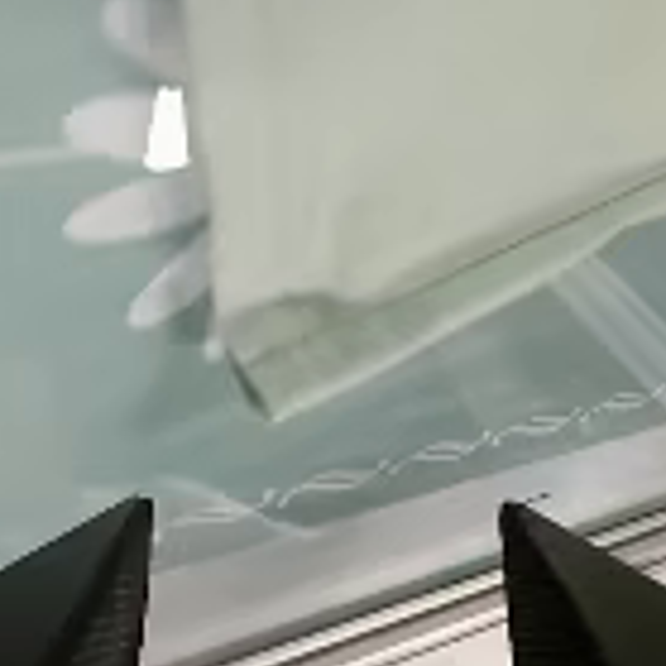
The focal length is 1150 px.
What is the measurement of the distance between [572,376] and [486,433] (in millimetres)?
31

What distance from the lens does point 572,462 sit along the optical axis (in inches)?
14.75

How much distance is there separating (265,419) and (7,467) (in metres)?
0.062

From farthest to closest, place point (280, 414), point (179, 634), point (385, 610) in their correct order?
point (385, 610) → point (179, 634) → point (280, 414)

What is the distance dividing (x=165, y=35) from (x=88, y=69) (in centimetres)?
1.4

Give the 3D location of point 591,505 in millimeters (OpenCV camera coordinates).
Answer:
(92, 61, 406)

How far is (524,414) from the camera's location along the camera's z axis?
0.337 metres

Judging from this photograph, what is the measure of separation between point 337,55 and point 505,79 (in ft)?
0.144

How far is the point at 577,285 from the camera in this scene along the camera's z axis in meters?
0.304

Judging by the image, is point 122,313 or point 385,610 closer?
point 122,313

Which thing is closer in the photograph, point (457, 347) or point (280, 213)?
point (280, 213)

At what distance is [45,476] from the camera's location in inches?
9.93

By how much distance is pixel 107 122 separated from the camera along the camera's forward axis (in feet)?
0.648

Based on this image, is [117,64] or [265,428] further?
[265,428]

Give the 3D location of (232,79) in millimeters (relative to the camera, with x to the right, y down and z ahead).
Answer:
(-18, -45, 204)

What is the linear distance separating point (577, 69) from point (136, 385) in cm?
11.6

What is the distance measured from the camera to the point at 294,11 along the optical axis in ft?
0.660

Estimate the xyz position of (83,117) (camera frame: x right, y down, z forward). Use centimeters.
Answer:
(-4.2, -3.6, 19.5)

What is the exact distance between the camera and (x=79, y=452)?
0.252m

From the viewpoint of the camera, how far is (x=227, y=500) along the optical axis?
0.293 metres

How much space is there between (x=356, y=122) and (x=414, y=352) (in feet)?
0.258

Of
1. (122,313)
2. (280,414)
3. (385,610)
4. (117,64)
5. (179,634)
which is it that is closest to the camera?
(117,64)

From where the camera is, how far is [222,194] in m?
0.221
